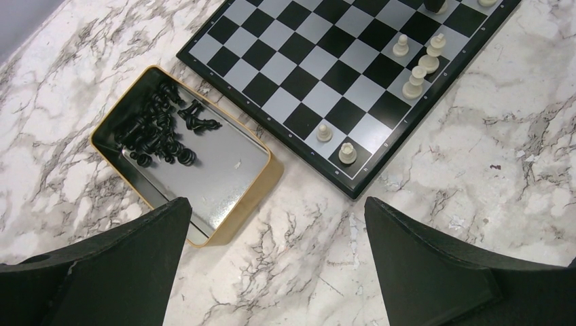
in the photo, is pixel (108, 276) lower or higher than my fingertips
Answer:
Pixel (108, 276) is lower in the photo.
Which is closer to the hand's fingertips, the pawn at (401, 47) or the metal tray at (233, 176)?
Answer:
It would be the metal tray.
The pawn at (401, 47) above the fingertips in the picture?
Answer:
Yes.
